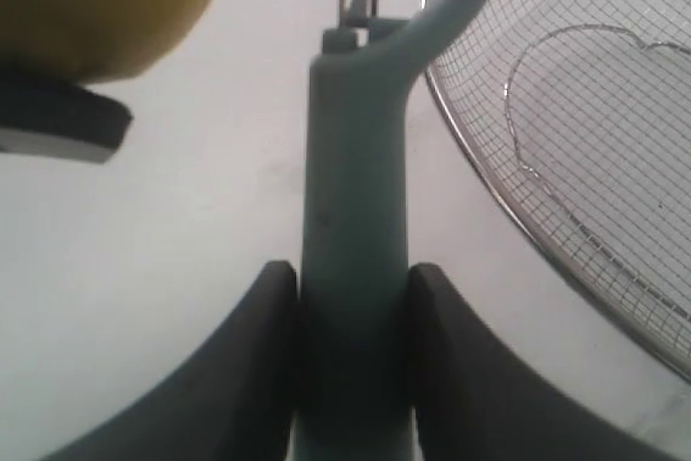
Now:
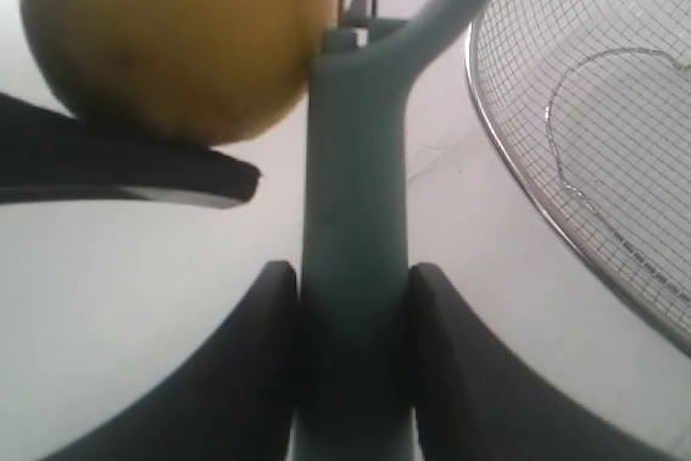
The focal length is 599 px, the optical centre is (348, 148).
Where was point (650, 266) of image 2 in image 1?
[606, 251]
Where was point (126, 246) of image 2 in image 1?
[52, 227]
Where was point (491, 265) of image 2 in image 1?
[443, 249]
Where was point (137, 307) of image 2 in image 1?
[62, 293]
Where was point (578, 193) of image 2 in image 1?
[534, 174]
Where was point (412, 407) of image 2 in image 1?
on the gripper
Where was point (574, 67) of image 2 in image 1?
[535, 43]
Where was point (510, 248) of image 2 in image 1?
[463, 231]
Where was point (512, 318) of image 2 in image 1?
hidden
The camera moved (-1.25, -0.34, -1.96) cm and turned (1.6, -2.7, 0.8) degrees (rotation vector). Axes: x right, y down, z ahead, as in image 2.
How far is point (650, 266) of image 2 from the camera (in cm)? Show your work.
Match in image 1: (606, 251)
Lens distortion: small
With the camera's turn undone = (606, 251) rotated by (-1.6, 2.7, -0.8) degrees = (643, 267)
Disparity in x = 643 - 650 = -7 px, too small to triangulate
Depth by eye ≈ 29.3 cm
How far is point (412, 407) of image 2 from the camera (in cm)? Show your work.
Match in image 1: it moves with the camera, so can't triangulate
Depth by eye ≈ 10.3 cm
